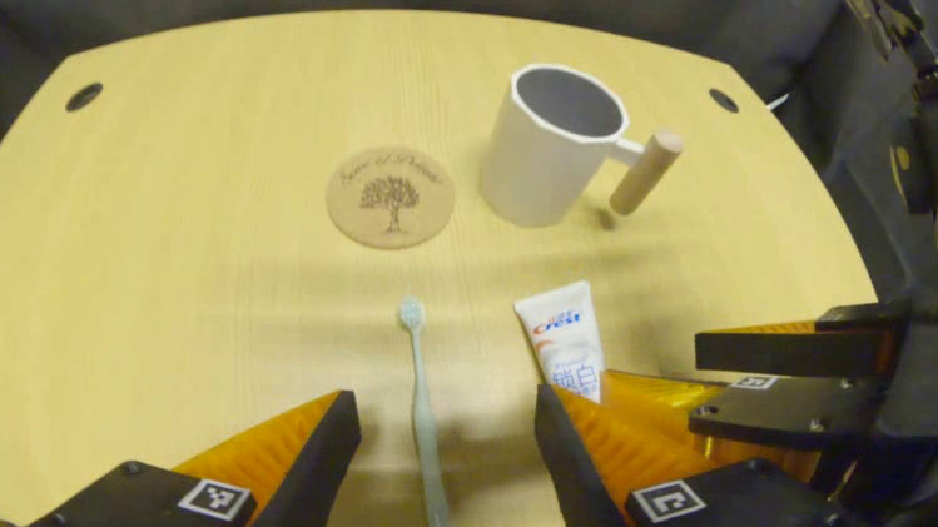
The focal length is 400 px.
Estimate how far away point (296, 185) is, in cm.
27.7
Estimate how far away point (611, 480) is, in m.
0.079
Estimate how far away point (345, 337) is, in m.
0.222
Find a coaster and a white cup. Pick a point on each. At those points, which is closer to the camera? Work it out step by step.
Coaster: pixel (392, 190), depth ≈ 28.4 cm
White cup: pixel (547, 107), depth ≈ 25.5 cm
Depths: 25.5 < 28.4
Closer: white cup
